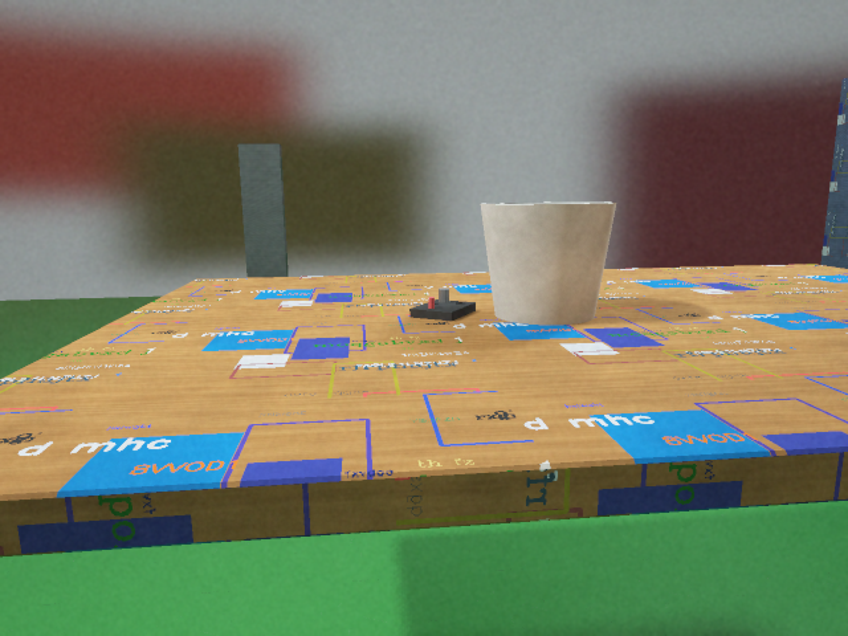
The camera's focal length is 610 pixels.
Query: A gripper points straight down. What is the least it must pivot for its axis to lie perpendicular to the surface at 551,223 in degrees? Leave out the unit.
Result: 82
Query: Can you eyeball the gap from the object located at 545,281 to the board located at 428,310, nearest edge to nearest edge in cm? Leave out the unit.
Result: 2.3
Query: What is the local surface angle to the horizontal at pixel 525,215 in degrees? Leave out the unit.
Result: 82
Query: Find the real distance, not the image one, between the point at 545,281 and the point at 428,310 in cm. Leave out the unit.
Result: 12.5
